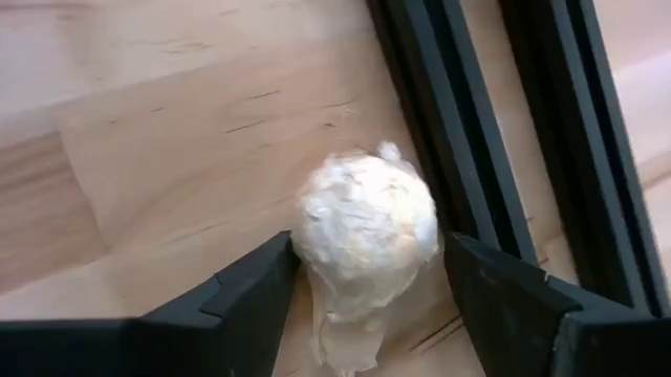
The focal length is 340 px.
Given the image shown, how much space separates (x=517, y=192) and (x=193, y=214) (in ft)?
0.335

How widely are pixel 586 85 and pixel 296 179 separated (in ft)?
0.349

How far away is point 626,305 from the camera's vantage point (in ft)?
0.418

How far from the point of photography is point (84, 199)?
0.088 m

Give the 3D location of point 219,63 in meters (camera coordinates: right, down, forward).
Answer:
(-0.036, -0.036, 0.098)

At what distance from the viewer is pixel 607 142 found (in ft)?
0.410

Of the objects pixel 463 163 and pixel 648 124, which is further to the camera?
pixel 648 124

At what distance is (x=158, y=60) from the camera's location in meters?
0.093

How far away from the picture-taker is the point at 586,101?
0.390 ft

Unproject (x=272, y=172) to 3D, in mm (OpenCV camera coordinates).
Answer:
(-22, -5, 103)

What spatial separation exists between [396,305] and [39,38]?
12.6 centimetres

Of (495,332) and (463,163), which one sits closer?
(495,332)

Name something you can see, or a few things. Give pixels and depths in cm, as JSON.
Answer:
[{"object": "white garlic bulb", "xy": [365, 233], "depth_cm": 8.8}]

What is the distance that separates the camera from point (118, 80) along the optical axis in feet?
0.296

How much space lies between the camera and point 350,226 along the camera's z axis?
8.8 centimetres

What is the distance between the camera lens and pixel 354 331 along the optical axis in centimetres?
10.5

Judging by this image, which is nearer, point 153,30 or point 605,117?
point 153,30
